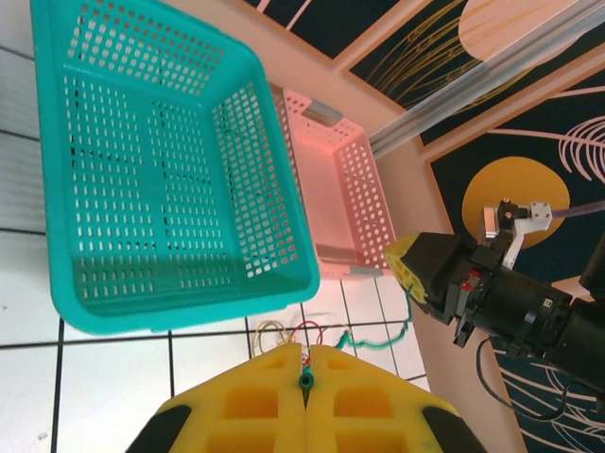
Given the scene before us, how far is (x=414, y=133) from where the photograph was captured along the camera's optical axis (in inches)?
32.95

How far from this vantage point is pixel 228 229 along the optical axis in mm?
488

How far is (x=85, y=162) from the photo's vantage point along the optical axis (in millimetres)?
391

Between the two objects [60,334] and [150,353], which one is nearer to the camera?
[60,334]

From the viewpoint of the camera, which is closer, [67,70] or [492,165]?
[67,70]

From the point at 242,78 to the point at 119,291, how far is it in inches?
12.42

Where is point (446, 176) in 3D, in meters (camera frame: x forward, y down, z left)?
(0.782, -0.109, -0.306)

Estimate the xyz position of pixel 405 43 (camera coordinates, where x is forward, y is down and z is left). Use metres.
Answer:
(0.646, -0.322, -0.182)

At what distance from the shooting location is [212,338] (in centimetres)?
42.1

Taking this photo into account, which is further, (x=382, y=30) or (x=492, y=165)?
(x=492, y=165)

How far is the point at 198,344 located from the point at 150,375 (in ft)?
0.193

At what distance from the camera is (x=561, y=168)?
0.638 m

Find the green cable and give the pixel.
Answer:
[380, 345]

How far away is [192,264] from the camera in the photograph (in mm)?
435

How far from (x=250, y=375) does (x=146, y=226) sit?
1.226 feet

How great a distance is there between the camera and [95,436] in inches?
12.33

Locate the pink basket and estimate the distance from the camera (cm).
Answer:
(331,179), 70.6 cm

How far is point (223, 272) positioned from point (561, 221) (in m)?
0.566

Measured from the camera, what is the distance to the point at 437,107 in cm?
79.2
